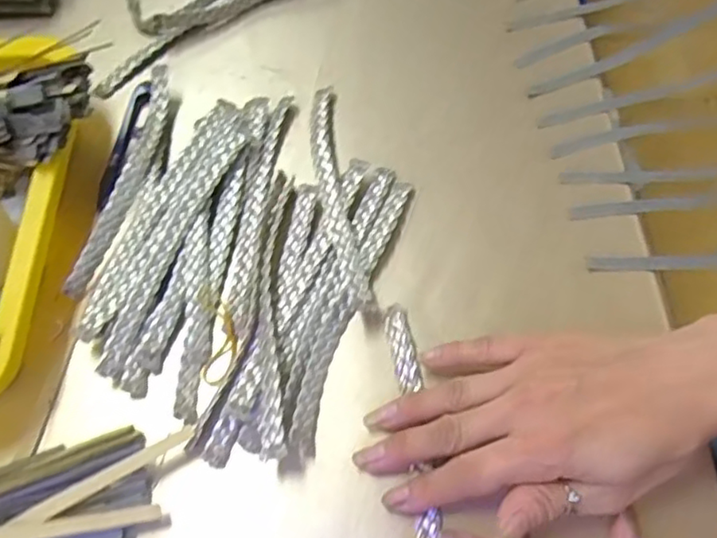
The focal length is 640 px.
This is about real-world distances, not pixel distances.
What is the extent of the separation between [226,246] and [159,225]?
0.04 m

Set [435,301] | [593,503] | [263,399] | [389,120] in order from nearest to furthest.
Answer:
[593,503] → [263,399] → [435,301] → [389,120]

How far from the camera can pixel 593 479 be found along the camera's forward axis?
280 millimetres

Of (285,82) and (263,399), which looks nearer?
(263,399)

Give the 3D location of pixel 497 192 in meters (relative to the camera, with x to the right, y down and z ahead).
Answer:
(0.086, -0.047, 0.395)

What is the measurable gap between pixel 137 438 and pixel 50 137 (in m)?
0.17

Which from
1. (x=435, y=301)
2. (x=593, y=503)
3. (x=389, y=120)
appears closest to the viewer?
(x=593, y=503)

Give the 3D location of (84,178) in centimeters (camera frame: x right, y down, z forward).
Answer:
(-18.5, -6.1, 43.3)

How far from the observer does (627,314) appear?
13.63 inches

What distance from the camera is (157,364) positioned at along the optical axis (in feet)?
1.14

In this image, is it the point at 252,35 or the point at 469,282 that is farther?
the point at 252,35

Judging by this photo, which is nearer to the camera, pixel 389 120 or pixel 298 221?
pixel 298 221

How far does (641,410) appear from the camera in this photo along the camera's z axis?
0.28m

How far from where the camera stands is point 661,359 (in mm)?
288

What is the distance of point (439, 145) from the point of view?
413 millimetres

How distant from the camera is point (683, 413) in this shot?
0.28 metres

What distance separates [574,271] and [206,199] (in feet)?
0.73

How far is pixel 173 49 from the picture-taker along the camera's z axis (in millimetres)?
463

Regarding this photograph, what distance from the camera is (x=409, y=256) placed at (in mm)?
379

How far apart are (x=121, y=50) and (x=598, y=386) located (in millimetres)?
401

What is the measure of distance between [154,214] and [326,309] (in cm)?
12.1

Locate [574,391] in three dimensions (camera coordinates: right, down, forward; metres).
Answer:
(0.097, 0.055, 0.286)

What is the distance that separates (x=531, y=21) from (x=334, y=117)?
168mm
